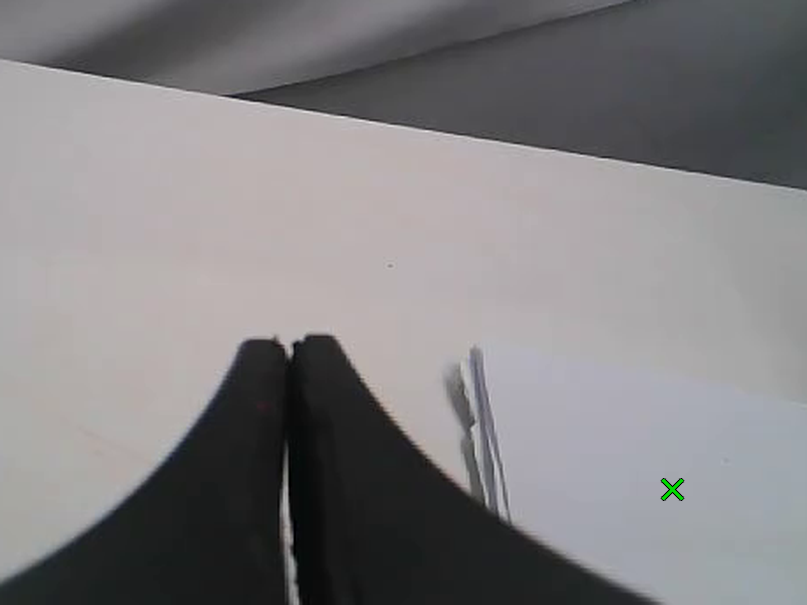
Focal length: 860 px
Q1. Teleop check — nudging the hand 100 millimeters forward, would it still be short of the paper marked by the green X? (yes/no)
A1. Yes

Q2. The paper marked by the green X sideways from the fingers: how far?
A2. Right: 170 millimeters

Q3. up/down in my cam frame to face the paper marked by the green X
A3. Down

